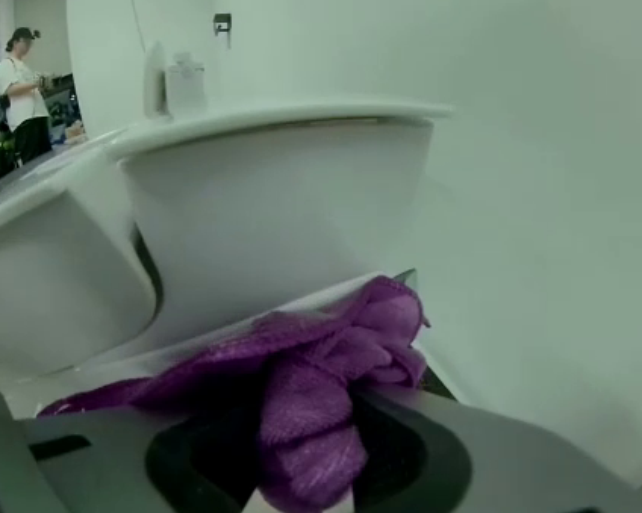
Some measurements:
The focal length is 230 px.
* **depth of the bunched purple cloth at (312, 377):** 8.7 cm
* **the spot at pixel (305, 79) depth value:** 60.0 cm
* **distance the spot at pixel (155, 83) to the bunched purple cloth at (312, 377):** 123.8 cm
* **the spot at pixel (486, 159) depth from viewpoint:** 26.2 cm
* **camera range to the spot at pixel (308, 82):** 59.3 cm
* **the spot at pixel (155, 83) distance to camera:** 72.2 cm
* **the spot at pixel (345, 344) z-depth:** 10.0 cm
